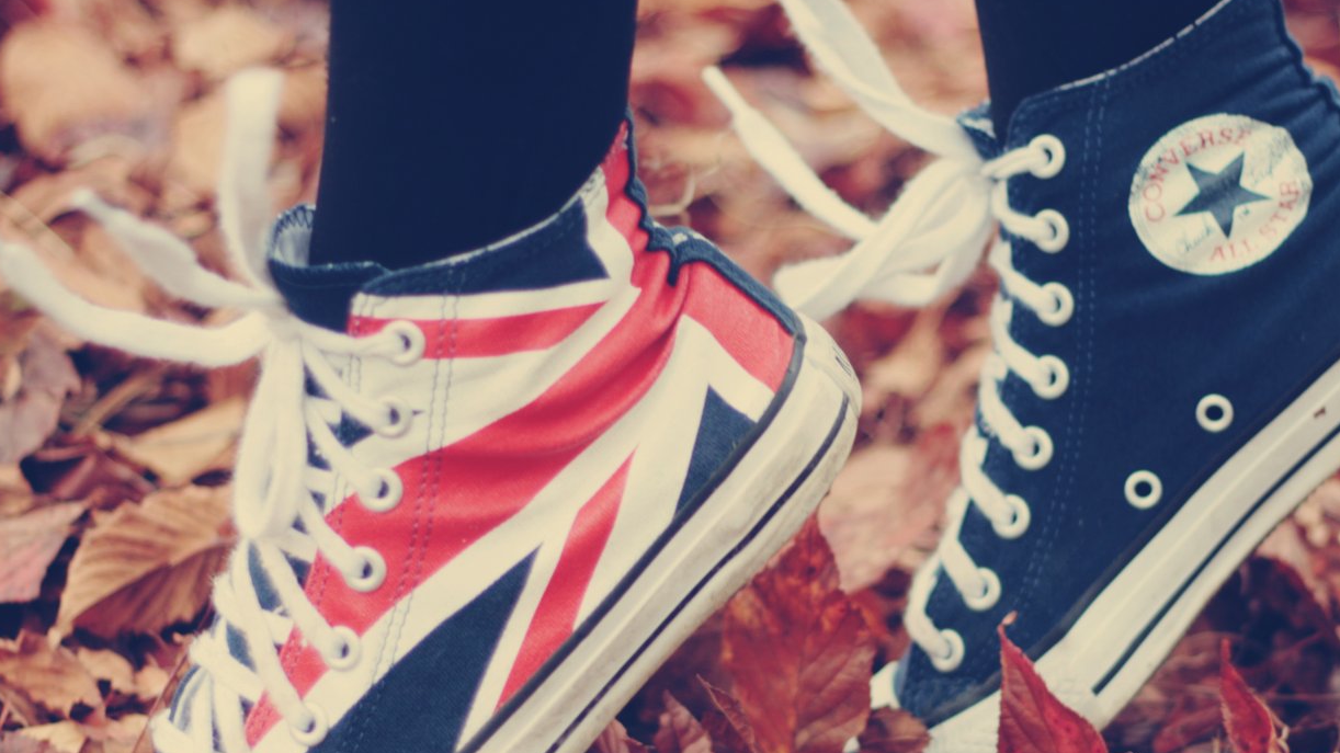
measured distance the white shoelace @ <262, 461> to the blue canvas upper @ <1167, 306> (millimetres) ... 249
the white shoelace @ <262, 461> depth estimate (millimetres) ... 523
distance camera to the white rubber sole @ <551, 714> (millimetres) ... 548
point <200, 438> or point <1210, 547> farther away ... point <200, 438>
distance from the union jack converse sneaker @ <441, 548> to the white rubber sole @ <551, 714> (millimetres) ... 53
